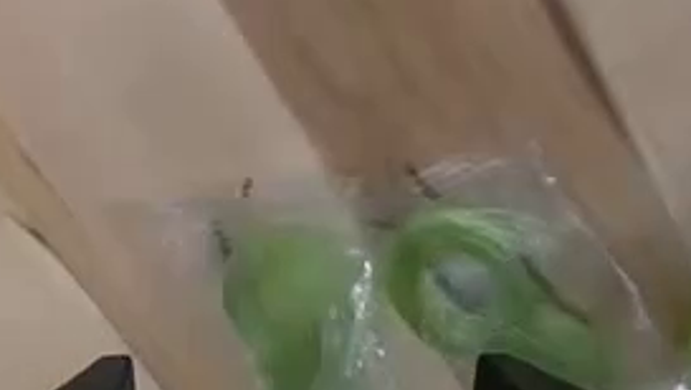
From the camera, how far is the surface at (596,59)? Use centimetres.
12.9
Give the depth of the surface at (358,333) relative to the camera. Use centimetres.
14.8
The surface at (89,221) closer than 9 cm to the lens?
no
